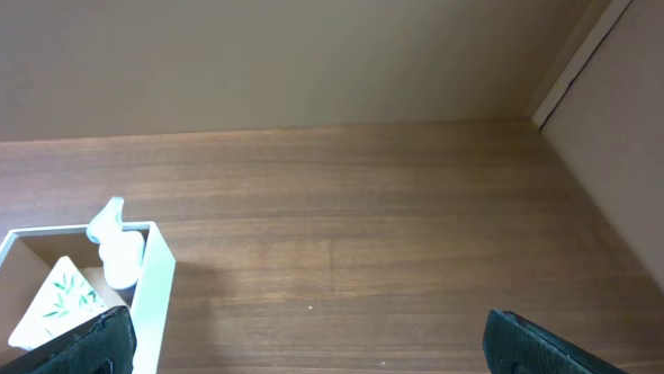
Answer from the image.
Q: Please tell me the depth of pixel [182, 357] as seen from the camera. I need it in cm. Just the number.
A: 46
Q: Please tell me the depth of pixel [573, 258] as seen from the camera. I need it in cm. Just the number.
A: 59
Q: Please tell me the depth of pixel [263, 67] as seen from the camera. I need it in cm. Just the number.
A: 65
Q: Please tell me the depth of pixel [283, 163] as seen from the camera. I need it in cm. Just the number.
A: 70
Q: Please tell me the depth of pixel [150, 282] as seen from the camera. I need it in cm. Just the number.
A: 43
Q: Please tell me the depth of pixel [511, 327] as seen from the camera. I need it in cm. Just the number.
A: 8
